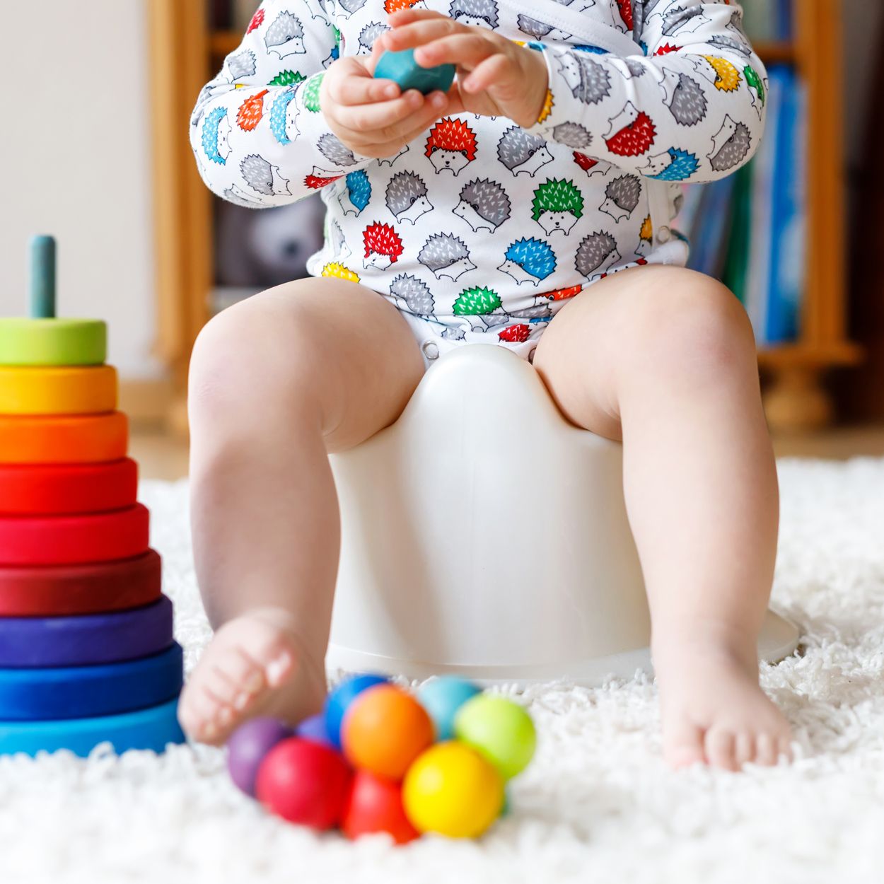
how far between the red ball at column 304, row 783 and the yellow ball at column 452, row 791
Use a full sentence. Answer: From the red ball at column 304, row 783 to the yellow ball at column 452, row 791 it is 57 mm.
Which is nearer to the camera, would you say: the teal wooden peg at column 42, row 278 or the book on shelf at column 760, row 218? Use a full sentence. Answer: Between the book on shelf at column 760, row 218 and the teal wooden peg at column 42, row 278, the nearer to the camera turns out to be the teal wooden peg.
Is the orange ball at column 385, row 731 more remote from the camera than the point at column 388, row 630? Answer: No
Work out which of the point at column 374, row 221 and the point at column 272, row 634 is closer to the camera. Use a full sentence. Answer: For the point at column 374, row 221 versus the point at column 272, row 634, closer to the camera is the point at column 272, row 634.
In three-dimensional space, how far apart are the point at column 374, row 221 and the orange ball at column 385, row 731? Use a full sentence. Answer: Between the point at column 374, row 221 and the orange ball at column 385, row 731, the distance is 436 mm.
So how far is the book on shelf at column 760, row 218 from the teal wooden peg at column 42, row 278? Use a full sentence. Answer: The distance of the book on shelf at column 760, row 218 from the teal wooden peg at column 42, row 278 is about 1525 mm.
